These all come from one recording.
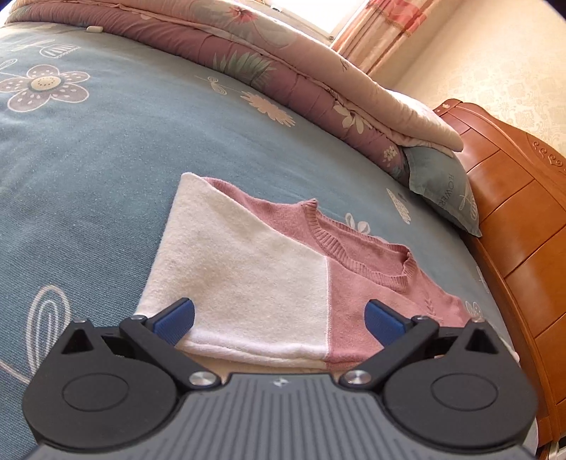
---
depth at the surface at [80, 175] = 6.7 inches.
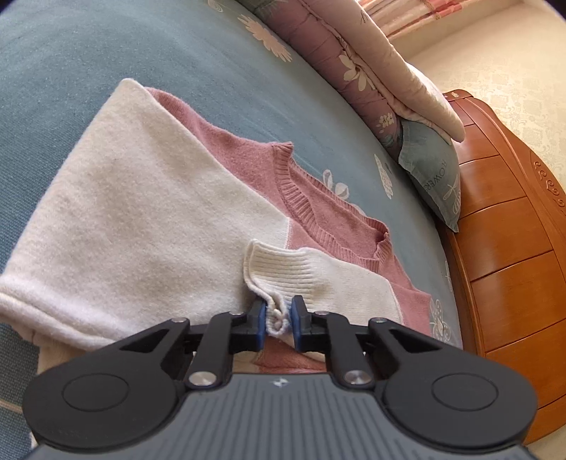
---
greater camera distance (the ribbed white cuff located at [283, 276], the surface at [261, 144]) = The surface at [261, 144].
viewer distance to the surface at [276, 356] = 5.6 inches.
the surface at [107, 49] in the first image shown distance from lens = 14.5 inches.
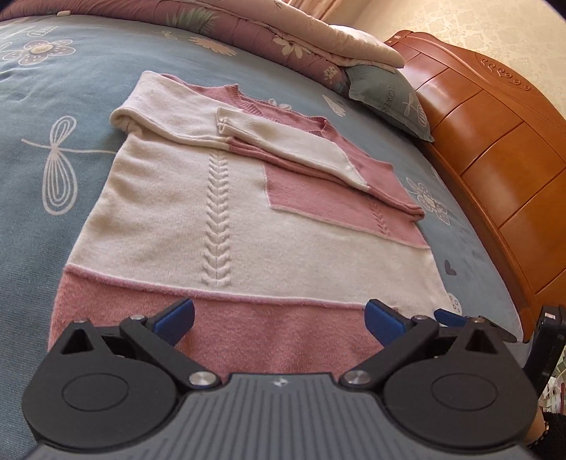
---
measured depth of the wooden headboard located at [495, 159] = 26.8 inches.
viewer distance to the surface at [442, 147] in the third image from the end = 31.4 inches.
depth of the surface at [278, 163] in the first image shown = 15.2 inches.
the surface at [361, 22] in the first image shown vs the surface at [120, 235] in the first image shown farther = The surface at [361, 22] in the first image shown.
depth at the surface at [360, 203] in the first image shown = 18.0 inches.
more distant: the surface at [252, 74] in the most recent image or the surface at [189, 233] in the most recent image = The surface at [252, 74] in the most recent image.
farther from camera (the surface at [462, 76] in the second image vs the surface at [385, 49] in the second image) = The surface at [462, 76] in the second image.
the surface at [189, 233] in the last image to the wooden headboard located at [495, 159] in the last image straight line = 40.0 inches.
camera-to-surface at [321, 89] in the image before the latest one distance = 20.2 inches.
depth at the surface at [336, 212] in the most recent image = 12.1 inches.
